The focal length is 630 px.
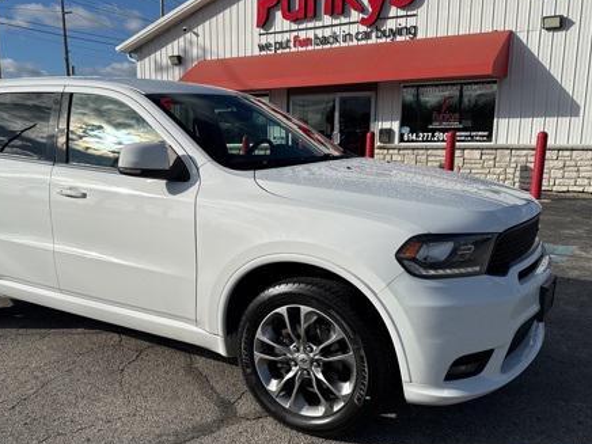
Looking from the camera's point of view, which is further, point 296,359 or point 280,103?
point 280,103

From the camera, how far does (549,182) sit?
45.4ft

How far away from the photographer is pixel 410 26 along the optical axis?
48.0 feet

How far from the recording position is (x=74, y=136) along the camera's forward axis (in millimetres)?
3825

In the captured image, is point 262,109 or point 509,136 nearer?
point 262,109

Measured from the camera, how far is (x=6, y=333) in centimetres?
445

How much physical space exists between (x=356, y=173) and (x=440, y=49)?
1125cm

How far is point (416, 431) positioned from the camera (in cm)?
317

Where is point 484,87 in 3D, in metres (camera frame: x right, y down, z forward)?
(4.04, -2.88, 14.15)

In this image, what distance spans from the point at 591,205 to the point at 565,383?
910 centimetres

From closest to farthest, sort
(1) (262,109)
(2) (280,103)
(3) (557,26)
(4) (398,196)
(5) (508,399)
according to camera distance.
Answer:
(4) (398,196)
(5) (508,399)
(1) (262,109)
(3) (557,26)
(2) (280,103)

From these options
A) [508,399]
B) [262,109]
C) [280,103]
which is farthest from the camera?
[280,103]

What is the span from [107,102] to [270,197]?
137 centimetres

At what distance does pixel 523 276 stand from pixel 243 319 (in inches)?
54.4

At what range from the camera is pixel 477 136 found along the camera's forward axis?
47.4 ft

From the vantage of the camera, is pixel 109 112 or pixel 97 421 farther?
pixel 109 112

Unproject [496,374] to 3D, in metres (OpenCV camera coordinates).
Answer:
(0.93, 0.71, 2.96)

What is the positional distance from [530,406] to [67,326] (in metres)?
3.22

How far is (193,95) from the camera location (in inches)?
159

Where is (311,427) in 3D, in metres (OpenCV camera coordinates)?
(0.08, 1.01, 3.03)

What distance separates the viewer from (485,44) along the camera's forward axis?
44.2 feet

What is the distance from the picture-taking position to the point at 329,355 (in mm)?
3015

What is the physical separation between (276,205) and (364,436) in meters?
1.23
